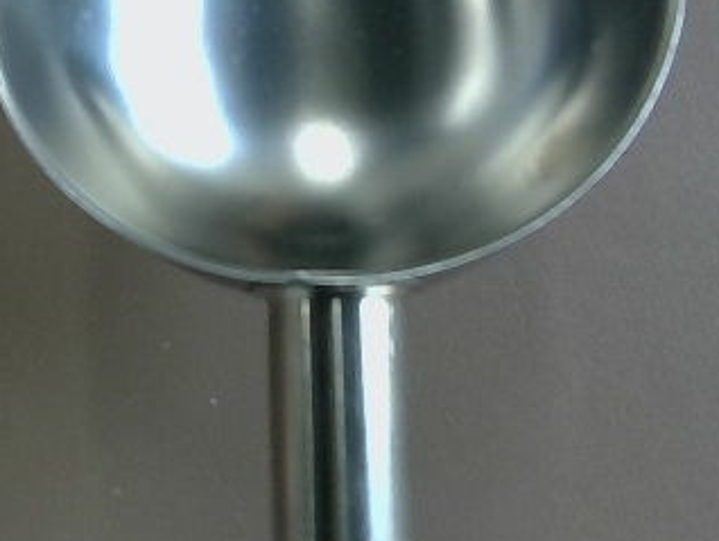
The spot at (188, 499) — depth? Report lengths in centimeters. 22.5 cm.
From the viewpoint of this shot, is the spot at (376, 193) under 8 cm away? No.
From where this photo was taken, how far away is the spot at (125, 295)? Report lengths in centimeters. 22.4 cm.
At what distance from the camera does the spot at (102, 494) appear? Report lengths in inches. 8.8 in.
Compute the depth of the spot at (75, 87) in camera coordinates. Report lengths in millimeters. 132 mm.
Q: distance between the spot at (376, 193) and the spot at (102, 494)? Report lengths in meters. 0.121 m.
